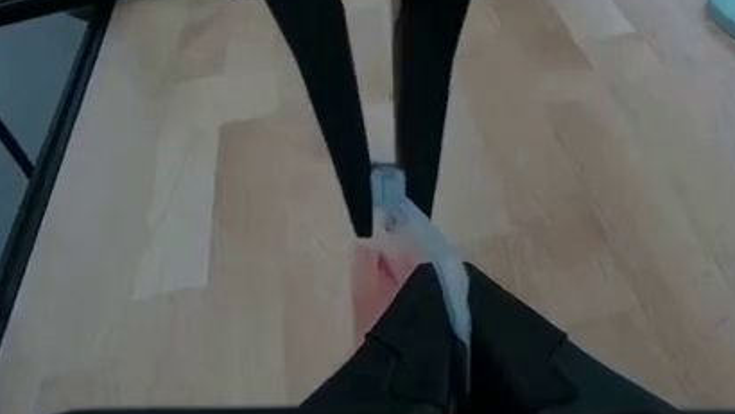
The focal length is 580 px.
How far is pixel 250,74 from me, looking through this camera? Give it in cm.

45.2 cm.

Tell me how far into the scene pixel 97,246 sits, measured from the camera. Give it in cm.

36.4 cm.

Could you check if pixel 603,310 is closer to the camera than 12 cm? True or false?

False.

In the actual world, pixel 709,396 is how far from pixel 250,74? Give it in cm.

36.5 cm.

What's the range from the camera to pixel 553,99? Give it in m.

0.369 m.

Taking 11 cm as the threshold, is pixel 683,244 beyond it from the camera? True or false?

True.

